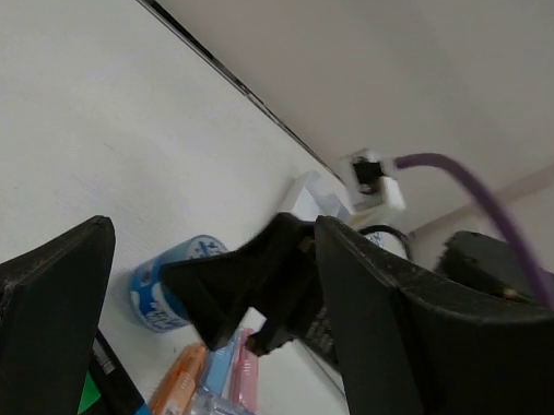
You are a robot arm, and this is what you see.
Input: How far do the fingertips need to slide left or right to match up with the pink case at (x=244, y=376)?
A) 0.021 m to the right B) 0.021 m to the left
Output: A
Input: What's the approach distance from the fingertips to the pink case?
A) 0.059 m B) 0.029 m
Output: B
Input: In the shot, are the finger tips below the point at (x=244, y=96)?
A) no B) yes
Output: B
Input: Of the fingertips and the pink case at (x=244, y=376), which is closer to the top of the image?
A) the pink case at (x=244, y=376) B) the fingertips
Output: B
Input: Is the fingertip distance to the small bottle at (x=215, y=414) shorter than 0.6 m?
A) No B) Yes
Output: B
